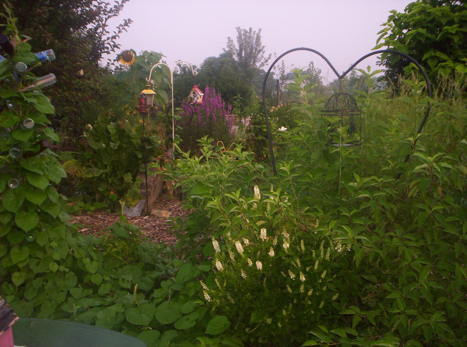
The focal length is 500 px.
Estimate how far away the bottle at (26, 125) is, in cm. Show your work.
Endpoints: (20, 124), (34, 124)
Physical size ≈ 9.0 cm
Size in pixels = 34 - 20 = 14 px
Depth = focal length × physical size / size in pixels = 500 × 9.0 / 14 = 321.4 cm
